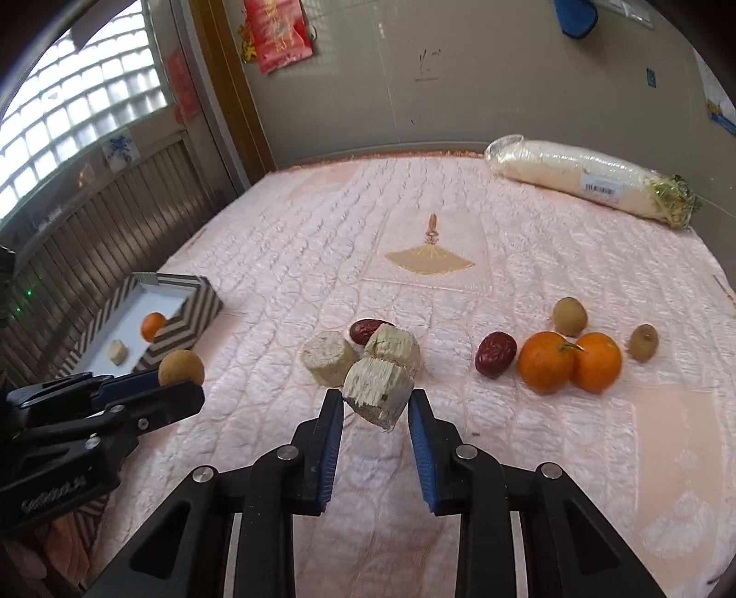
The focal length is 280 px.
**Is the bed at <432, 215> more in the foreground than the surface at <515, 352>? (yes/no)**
No

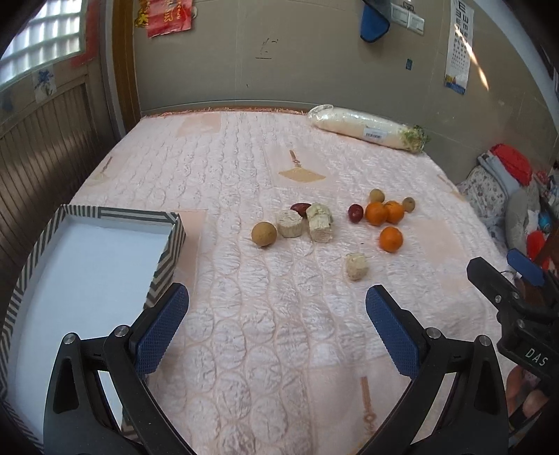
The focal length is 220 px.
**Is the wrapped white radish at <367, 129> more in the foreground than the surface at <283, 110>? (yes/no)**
Yes

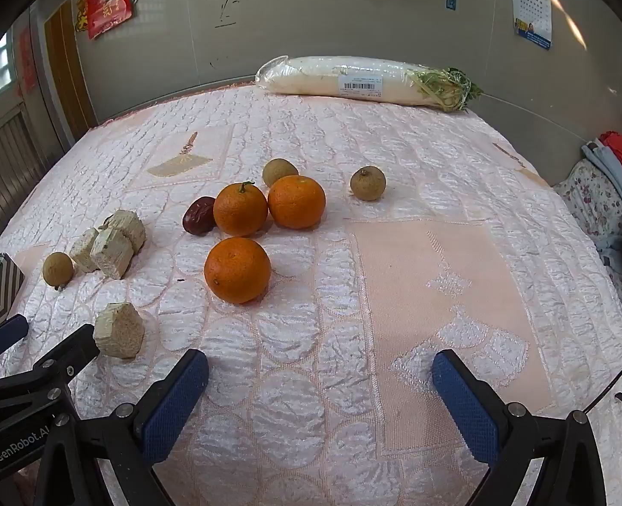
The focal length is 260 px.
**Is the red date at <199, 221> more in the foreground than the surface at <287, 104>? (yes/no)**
Yes

